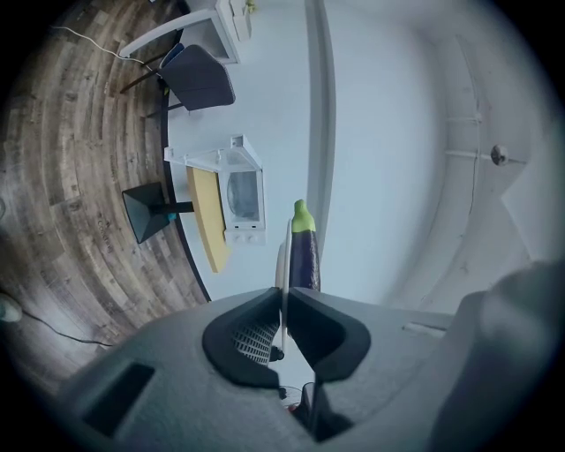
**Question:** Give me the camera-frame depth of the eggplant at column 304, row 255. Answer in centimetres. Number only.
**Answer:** 13

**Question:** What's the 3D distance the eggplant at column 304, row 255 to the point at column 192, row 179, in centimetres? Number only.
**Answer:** 56

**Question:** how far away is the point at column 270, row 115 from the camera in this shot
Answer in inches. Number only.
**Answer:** 35

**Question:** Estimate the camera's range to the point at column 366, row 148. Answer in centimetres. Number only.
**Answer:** 89

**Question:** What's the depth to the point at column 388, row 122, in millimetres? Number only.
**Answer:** 791

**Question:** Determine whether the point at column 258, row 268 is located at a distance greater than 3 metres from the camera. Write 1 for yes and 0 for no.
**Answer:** 0

